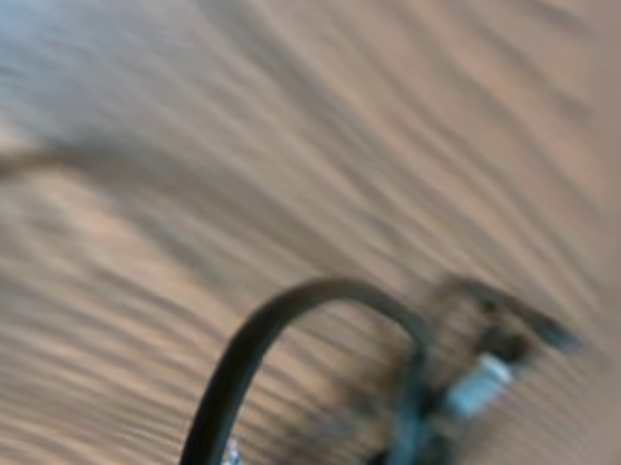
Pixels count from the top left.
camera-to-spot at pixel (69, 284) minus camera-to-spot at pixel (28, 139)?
2.2 centimetres
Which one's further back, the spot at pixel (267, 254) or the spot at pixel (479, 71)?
the spot at pixel (479, 71)
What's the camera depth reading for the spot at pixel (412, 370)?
28.3 centimetres
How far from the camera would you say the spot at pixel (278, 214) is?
16.9 centimetres
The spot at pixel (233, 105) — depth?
13.9 centimetres
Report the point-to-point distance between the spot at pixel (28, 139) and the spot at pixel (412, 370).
20.7 centimetres
